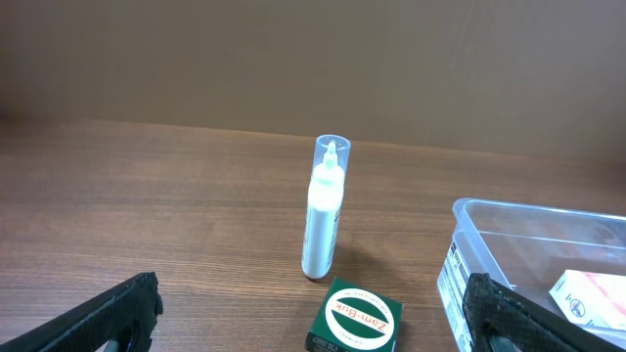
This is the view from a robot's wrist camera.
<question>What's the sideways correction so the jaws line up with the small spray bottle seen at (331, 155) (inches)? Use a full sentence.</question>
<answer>Seen from the wrist camera, the small spray bottle is offset from the fingertips by 0.6 inches right.</answer>
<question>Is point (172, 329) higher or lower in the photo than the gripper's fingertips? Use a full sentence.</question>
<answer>Point (172, 329) is lower in the photo.</answer>
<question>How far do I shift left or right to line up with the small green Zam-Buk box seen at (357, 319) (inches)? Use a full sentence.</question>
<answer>Taken left-right from the claw, the small green Zam-Buk box is located 1.4 inches right.</answer>
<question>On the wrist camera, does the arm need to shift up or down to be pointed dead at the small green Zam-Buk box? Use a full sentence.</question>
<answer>In the camera picture, the vertical way to aim at the small green Zam-Buk box is down.</answer>
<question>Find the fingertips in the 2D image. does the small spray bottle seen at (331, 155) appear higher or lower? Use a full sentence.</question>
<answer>The small spray bottle seen at (331, 155) is higher in the 2D image.</answer>
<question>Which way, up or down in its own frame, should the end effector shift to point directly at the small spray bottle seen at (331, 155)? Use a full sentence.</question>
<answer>In the gripper frame, pointing straight at the small spray bottle seen at (331, 155) requires the gripper to move down.</answer>
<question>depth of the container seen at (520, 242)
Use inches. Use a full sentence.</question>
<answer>The range from the camera to the container seen at (520, 242) is 12.1 inches.</answer>
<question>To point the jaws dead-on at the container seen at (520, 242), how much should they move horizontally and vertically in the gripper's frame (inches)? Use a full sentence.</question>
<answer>In the end effector's frame, pointing the fingers straight at the container seen at (520, 242) calls for a shift of 8.0 inches right and 4.8 inches down.</answer>
